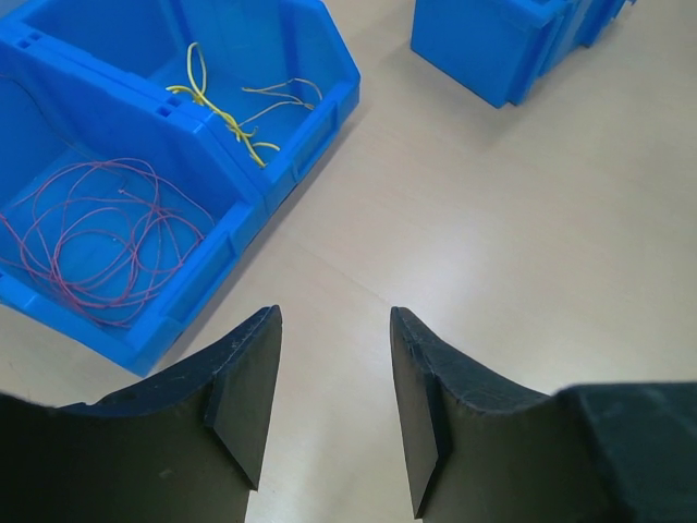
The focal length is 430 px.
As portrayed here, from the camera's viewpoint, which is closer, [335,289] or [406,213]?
[335,289]

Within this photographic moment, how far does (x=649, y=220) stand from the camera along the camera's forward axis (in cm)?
38.1

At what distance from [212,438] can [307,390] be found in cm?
24.2

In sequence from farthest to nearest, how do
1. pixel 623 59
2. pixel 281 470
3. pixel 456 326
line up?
pixel 623 59 > pixel 456 326 > pixel 281 470

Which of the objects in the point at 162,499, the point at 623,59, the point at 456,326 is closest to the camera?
the point at 162,499

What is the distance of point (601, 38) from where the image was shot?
1.614ft

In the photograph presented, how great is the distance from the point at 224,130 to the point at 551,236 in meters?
0.28

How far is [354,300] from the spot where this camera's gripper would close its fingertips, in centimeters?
19.7

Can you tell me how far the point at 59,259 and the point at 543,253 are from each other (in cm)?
41.3

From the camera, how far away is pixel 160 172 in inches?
14.39

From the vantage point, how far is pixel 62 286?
0.34 metres

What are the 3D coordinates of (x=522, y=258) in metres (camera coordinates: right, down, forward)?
(0.146, -0.008, 0.364)

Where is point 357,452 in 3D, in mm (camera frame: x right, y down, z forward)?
(4, 129, 295)

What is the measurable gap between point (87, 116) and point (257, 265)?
186 millimetres

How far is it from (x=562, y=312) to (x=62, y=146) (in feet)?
1.54

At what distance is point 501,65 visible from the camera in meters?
0.40

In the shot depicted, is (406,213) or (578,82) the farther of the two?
(578,82)

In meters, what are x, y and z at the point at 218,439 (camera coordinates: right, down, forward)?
(-0.026, 0.034, 0.083)

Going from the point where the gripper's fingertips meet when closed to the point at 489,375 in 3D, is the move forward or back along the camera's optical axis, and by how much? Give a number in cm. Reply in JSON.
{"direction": "back", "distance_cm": 6.4}

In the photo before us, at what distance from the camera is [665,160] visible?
0.41m

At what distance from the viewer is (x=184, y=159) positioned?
316mm

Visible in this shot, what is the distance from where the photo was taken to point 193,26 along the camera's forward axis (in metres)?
0.42

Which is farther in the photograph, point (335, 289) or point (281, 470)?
point (335, 289)

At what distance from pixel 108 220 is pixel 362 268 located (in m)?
0.23

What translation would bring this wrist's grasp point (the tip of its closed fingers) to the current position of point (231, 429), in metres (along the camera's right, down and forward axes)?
(-0.020, 0.019, -0.058)

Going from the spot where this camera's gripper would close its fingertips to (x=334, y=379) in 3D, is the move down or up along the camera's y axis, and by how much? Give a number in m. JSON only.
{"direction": "down", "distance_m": 0.067}

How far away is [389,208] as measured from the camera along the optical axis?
1.263 ft
